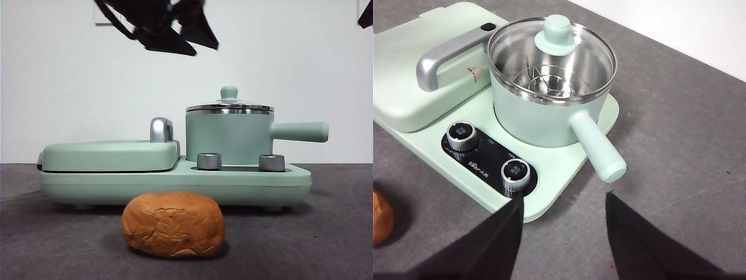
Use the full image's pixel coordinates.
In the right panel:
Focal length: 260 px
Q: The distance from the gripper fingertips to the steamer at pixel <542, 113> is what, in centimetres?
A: 18.3
